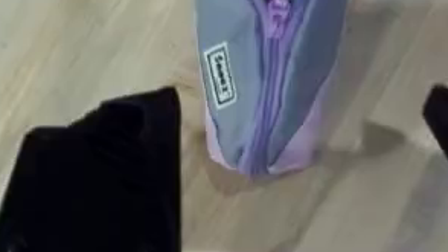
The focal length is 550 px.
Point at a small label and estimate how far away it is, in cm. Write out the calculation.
Pixel: (217, 55)
Opposite edges: (214, 46), (227, 106)
Apparent size = sqrt((227 - 214)^2 + (106 - 46)^2) = 61 px
Physical size: about 3.9 cm
Distance from the camera = focal length * physical size / apparent size = 550 * 3.9 / 61 = 35.2 cm
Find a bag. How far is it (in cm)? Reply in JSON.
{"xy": [267, 32], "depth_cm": 31.1}
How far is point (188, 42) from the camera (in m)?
0.42
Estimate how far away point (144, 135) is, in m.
0.17
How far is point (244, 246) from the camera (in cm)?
37.7
